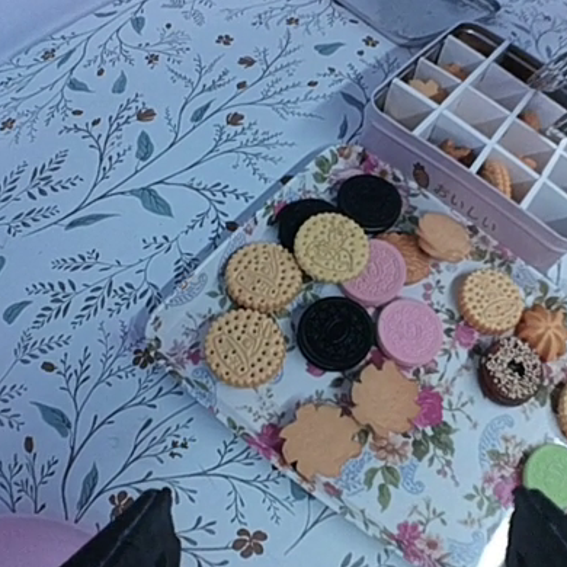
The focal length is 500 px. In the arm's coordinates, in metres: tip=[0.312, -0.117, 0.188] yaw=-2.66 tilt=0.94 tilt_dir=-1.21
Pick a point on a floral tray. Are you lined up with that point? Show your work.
Floral tray: pixel (429, 492)
Going straight down, the gripper lands at: (288, 511)
Error right in the picture ≈ 0.083 m
Error up in the picture ≈ 0.010 m
Picture right, in the arm's axes = (cos(yaw), sin(yaw)) = (cos(-2.66), sin(-2.66)) = (-0.886, -0.463)
Picture up, in the arm's axes = (-sin(yaw), cos(yaw)) = (0.463, -0.886)
Move = error right * picture right + error up * picture up = 0.083 * (-0.886, -0.463) + 0.010 * (0.463, -0.886) = (-0.069, -0.047) m
New position = tip + move = (0.312, -0.117) + (-0.069, -0.047) = (0.243, -0.164) m
Distance to move = sqrt((-0.069)^2 + (-0.047)^2) = 0.083 m
Lined up (within 0.02 m)? 0.083 >= 0.02, so no
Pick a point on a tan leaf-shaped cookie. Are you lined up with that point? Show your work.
Tan leaf-shaped cookie: pixel (384, 396)
Going straight down, the gripper lands at: (288, 511)
Error right in the picture ≈ 0.053 m
Error up in the picture ≈ 0.066 m
Picture right, in the arm's axes = (cos(yaw), sin(yaw)) = (cos(-2.66), sin(-2.66)) = (-0.886, -0.463)
Picture up, in the arm's axes = (-sin(yaw), cos(yaw)) = (0.463, -0.886)
Move = error right * picture right + error up * picture up = 0.053 * (-0.886, -0.463) + 0.066 * (0.463, -0.886) = (-0.016, -0.083) m
New position = tip + move = (0.312, -0.117) + (-0.016, -0.083) = (0.296, -0.200) m
Distance to move = sqrt((-0.016)^2 + (-0.083)^2) = 0.085 m
Lined up (within 0.02 m)? 0.085 >= 0.02, so no
